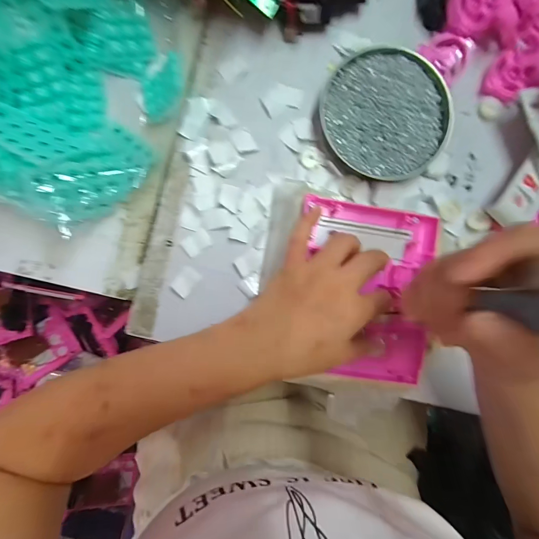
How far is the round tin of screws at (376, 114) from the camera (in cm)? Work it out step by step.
Opposite edges: (317, 111), (452, 111)
Actual size ≈ 14.4 cm
Size in pixels = 452 - 317 = 135 px
Focal length ≈ 300 px
Distance from the camera = focal length · actual size / size in pixels = 300 · 14.4 / 135 = 32.0 cm
